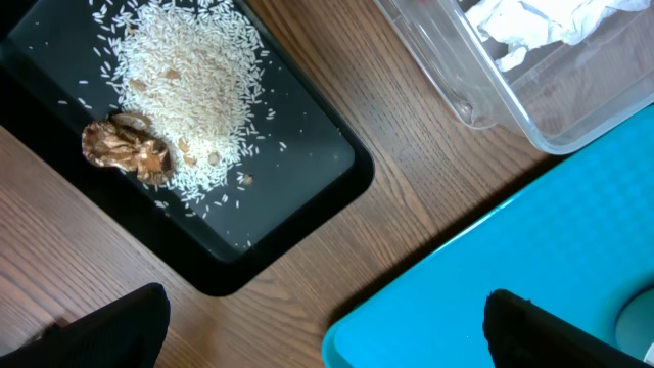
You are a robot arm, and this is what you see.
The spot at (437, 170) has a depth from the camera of 30.1 centimetres.
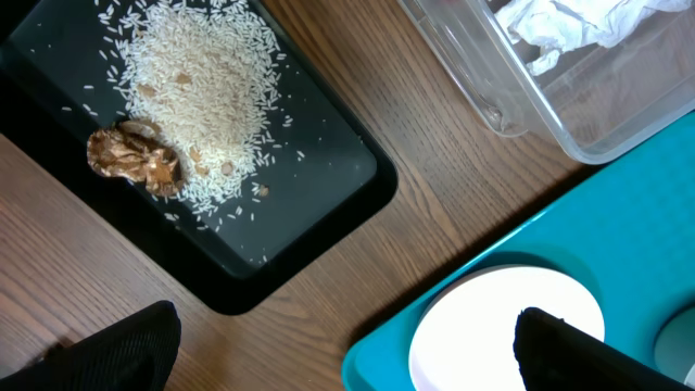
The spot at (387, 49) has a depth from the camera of 26.3 centimetres.
